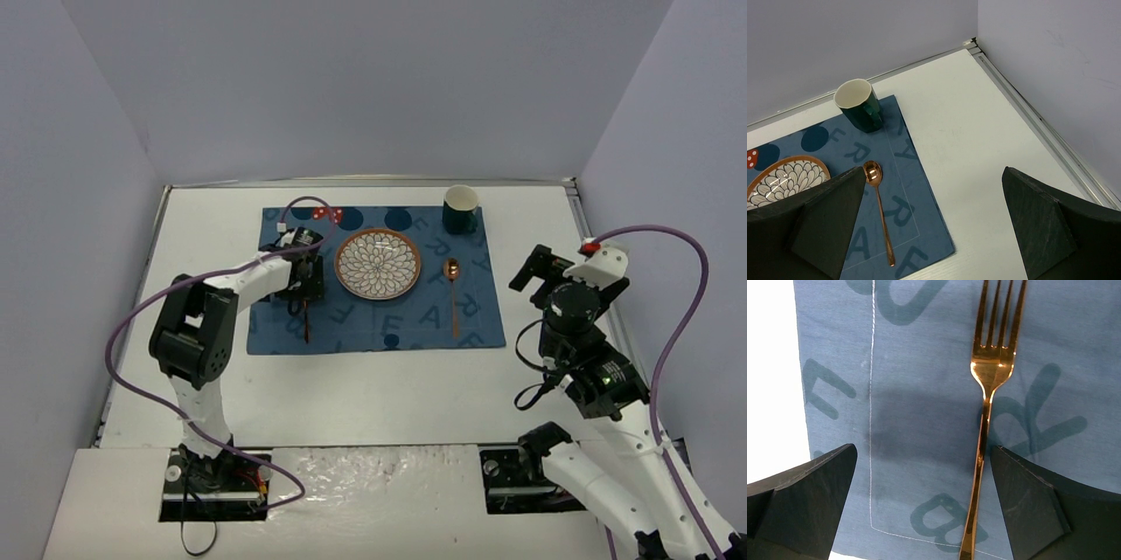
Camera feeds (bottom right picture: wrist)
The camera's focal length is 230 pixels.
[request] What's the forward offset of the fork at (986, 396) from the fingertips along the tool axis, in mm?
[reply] 16 millimeters.
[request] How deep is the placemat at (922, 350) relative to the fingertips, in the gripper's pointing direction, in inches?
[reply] 1.4 inches.
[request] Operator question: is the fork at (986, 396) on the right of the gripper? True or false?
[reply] True.
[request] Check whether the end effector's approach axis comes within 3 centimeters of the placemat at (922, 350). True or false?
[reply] False.
